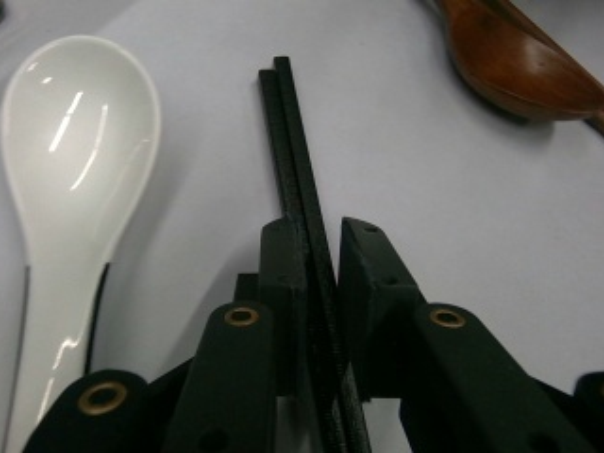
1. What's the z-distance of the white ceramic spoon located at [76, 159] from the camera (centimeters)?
Maybe 10.7 cm.
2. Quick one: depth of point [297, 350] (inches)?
Its depth is about 2.9 in.
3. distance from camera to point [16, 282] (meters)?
Roughly 0.102 m from the viewpoint.
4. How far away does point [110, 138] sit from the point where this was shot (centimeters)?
11.2 cm or so.
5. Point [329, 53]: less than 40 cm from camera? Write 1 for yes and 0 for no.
1
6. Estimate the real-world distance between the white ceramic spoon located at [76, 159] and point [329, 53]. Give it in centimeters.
About 10.3 cm apart.
